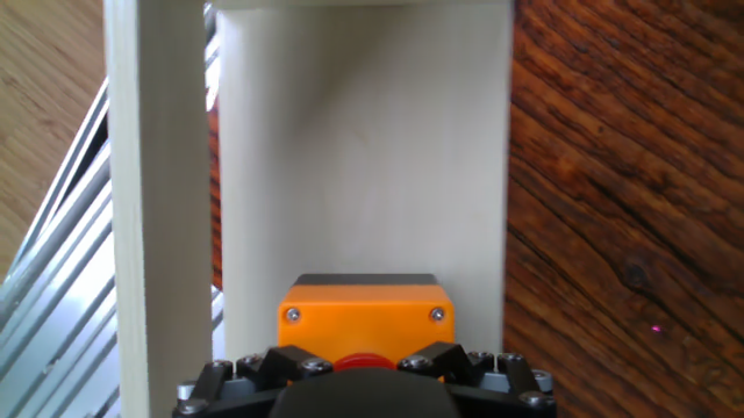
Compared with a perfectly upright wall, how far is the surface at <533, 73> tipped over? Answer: 90 deg.
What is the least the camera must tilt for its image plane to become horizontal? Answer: 6 deg.
